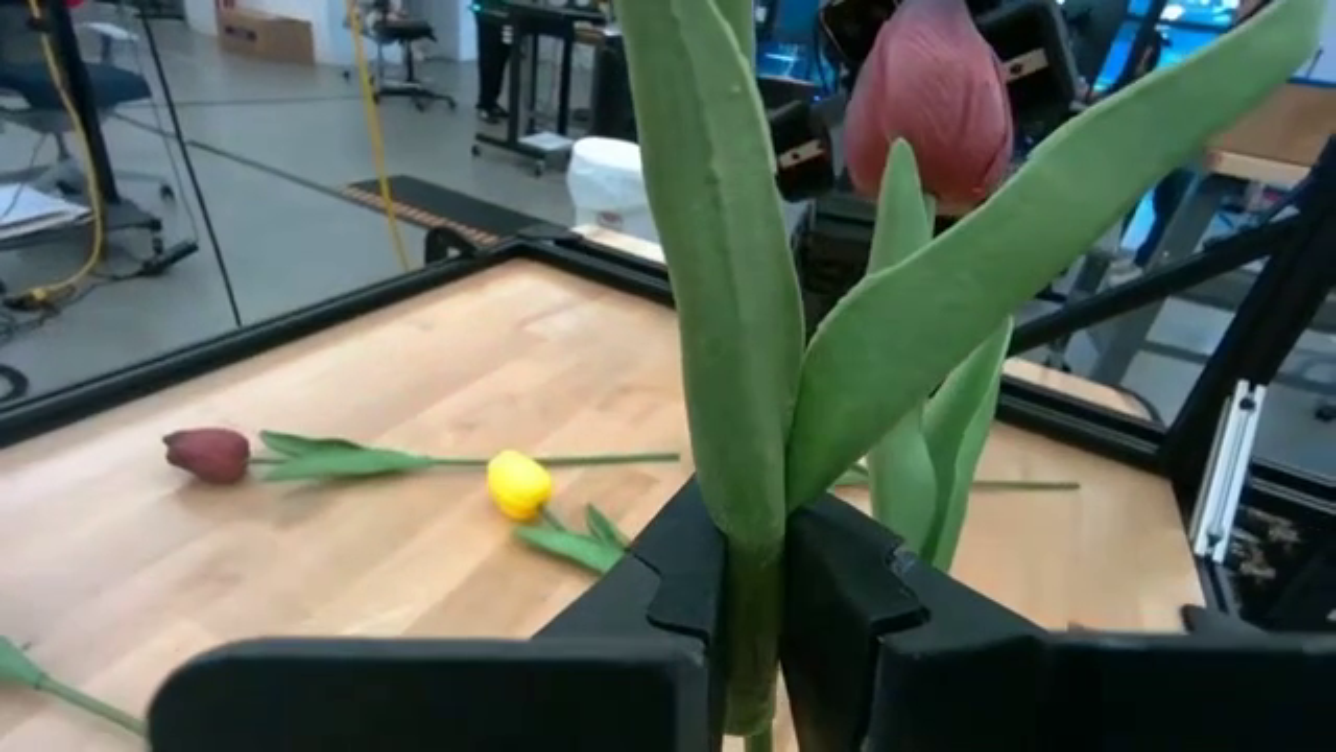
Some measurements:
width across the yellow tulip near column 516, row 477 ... 4 centimetres
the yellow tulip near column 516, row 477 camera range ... 43 centimetres
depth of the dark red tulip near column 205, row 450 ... 41 centimetres
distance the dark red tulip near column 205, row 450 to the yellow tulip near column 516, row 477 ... 19 centimetres
